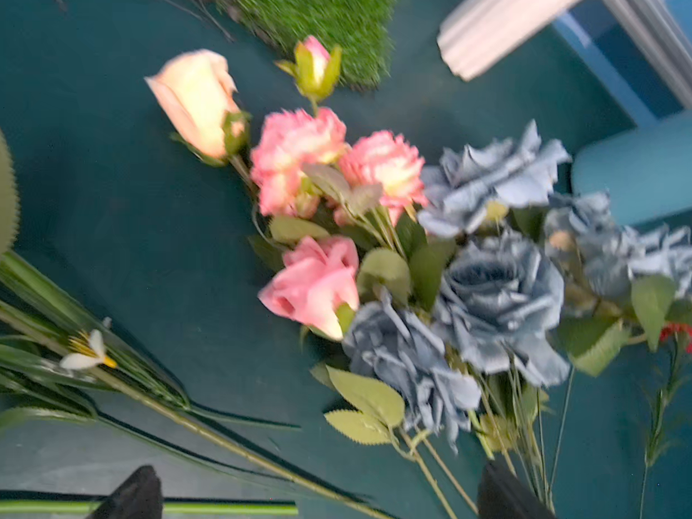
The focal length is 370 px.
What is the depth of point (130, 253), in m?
0.218
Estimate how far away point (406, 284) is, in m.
0.212
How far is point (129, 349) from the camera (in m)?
0.200
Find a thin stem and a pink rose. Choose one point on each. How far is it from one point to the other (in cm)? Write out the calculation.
Thin stem: at (420, 462), depth ≈ 27.7 cm
Pink rose: at (305, 295), depth ≈ 20.7 cm
Gap in the image plane ≈ 14.7 cm
Depth gap = 27.7 − 20.7 = 7.0 cm
Total distance = √(gap in the image plane² + depth gap²) = √(14.7² + 7.0²) = 16.3 cm
